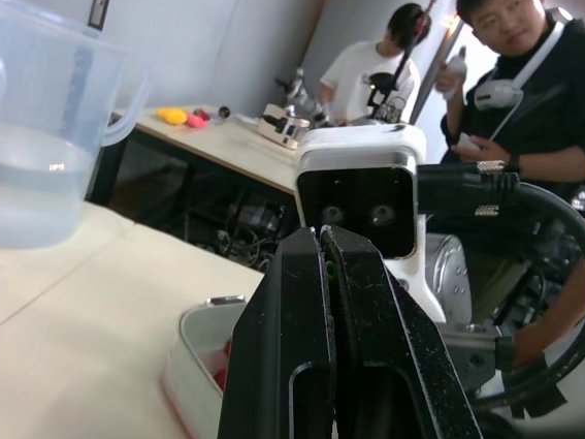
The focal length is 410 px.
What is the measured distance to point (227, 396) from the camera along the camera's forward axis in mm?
59

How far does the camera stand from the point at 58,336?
37.6 cm

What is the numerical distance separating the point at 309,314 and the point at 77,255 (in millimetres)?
523

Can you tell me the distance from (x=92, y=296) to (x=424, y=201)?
41.2cm

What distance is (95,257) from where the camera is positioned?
1.699 feet

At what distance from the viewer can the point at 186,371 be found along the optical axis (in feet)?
1.04

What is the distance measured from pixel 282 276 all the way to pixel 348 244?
0.02 m

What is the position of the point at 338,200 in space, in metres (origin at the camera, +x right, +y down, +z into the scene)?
(0.017, -0.007, 0.152)

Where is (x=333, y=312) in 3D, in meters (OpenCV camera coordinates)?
(0.007, 0.015, 0.069)

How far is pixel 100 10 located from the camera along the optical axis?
941mm

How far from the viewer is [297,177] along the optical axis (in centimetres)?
14.9

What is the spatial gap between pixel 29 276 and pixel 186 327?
21.0 cm

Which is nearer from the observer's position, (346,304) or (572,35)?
(346,304)

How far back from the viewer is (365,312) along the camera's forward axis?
0.06 m

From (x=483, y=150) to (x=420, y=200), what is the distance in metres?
1.01

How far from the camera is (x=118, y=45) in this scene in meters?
0.44

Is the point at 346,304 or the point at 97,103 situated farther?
the point at 97,103

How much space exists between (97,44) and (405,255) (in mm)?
411

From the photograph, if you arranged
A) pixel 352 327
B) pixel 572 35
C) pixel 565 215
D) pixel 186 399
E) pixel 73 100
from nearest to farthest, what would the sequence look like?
pixel 352 327
pixel 565 215
pixel 186 399
pixel 73 100
pixel 572 35

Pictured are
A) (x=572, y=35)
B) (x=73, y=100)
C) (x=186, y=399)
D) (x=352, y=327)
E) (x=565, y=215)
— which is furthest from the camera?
(x=572, y=35)

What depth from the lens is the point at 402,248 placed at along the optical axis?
154mm

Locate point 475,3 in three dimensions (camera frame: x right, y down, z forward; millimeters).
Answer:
(459, -542, 1011)
